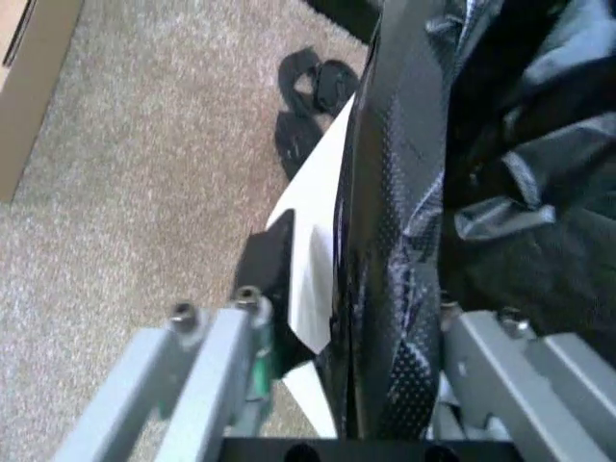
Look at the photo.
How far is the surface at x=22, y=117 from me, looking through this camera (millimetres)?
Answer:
It's 237 mm away.
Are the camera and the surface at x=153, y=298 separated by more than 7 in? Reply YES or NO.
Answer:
YES
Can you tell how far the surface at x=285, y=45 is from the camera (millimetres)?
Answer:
Estimated at 364 mm.
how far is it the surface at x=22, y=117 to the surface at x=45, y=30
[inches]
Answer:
Straight line: 2 in.
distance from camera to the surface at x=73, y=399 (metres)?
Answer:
0.25 m or so.
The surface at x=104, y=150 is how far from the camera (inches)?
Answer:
Its depth is about 11 in.
